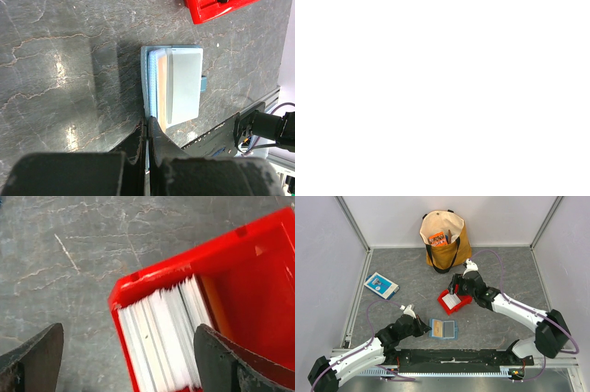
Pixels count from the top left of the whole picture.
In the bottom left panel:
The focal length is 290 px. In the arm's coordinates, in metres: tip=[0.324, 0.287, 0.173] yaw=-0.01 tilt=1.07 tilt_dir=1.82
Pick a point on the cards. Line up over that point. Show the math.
Cards: pixel (166, 339)
Where the gripper would land: (181, 331)
Error right in the picture ≈ -0.014 m
Error up in the picture ≈ -0.007 m
Picture right, in the arm's axes = (cos(yaw), sin(yaw)) = (cos(-0.01), sin(-0.01)) = (1.000, -0.010)
Picture up, in the arm's axes = (-sin(yaw), cos(yaw)) = (0.010, 1.000)
Move = error right * picture right + error up * picture up = -0.014 * (1.000, -0.010) + (-0.007) * (0.010, 1.000) = (-0.014, -0.007) m
Target = tip + move = (0.324, 0.287) + (-0.014, -0.007) = (0.310, 0.280) m
Distance to move = sqrt((-0.014)^2 + (-0.007)^2) = 0.016 m
Already lined up (within 0.02 m)? 0.016 < 0.02, so yes
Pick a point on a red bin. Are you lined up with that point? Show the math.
Red bin: pixel (280, 317)
Where the gripper would land: (181, 331)
Error right in the picture ≈ 0.078 m
Error up in the picture ≈ 0.011 m
Picture right, in the arm's axes = (cos(yaw), sin(yaw)) = (cos(-0.01), sin(-0.01)) = (1.000, -0.010)
Picture up, in the arm's axes = (-sin(yaw), cos(yaw)) = (0.010, 1.000)
Move = error right * picture right + error up * picture up = 0.078 * (1.000, -0.010) + 0.011 * (0.010, 1.000) = (0.078, 0.010) m
Target = tip + move = (0.324, 0.287) + (0.078, 0.010) = (0.402, 0.297) m
Distance to move = sqrt(0.078^2 + 0.010^2) = 0.079 m
Lined up (within 0.02 m)? 0.079 >= 0.02, so no
